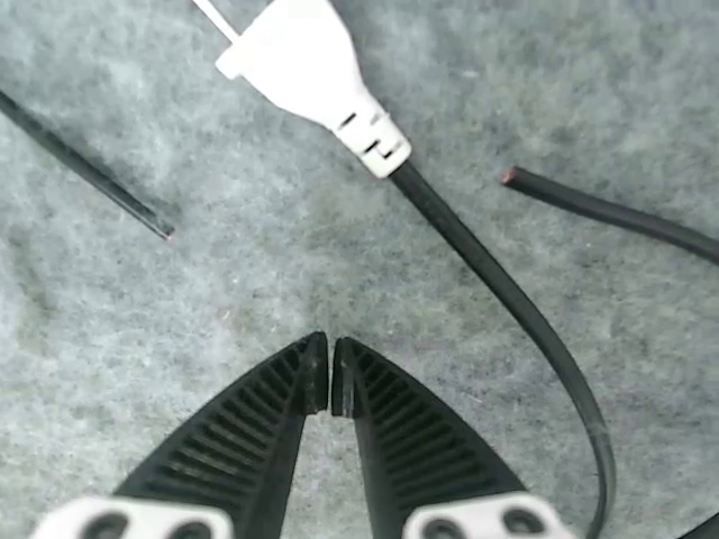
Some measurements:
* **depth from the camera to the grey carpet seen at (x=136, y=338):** 125 millimeters
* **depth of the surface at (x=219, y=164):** 110 millimeters
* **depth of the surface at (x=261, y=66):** 91 millimeters
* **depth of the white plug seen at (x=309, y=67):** 93 millimeters
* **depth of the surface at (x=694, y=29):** 98 millimeters
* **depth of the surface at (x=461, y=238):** 113 millimeters
